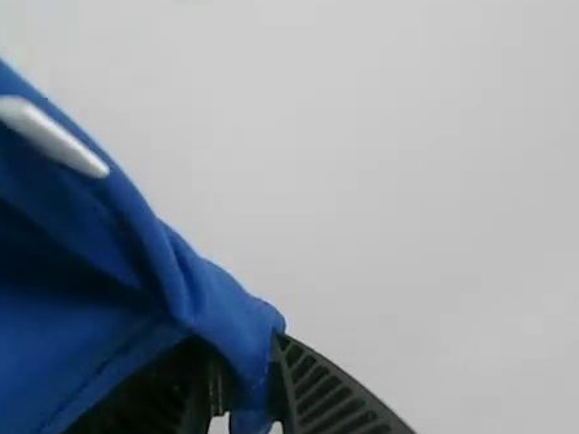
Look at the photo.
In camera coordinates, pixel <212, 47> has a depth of 48.3 centimeters.
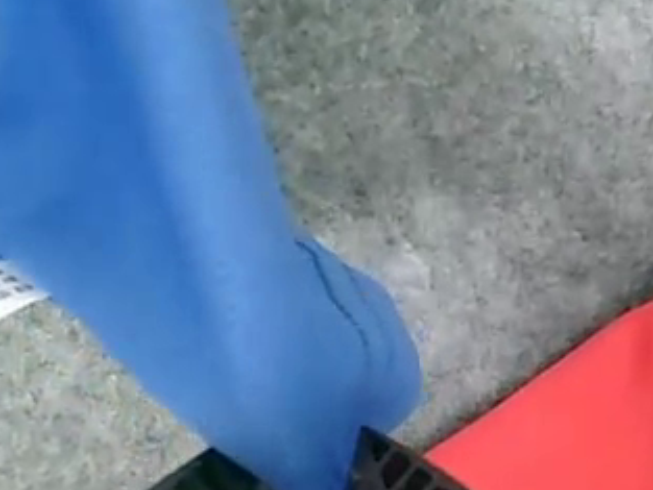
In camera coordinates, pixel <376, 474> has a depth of 12.1 centimeters.
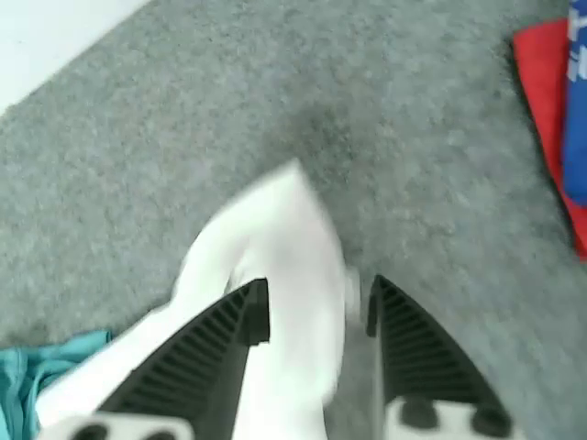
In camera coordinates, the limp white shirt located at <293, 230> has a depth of 30.8 centimeters.
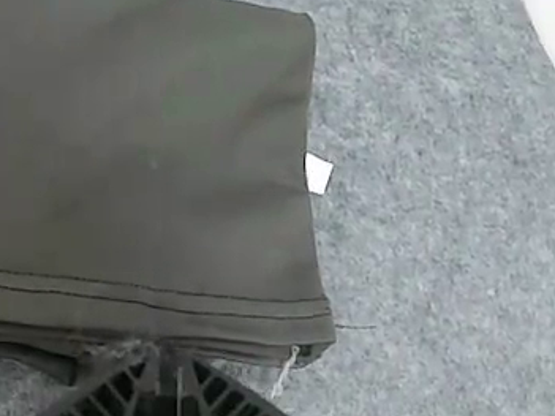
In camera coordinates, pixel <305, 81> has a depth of 31.0 centimeters.
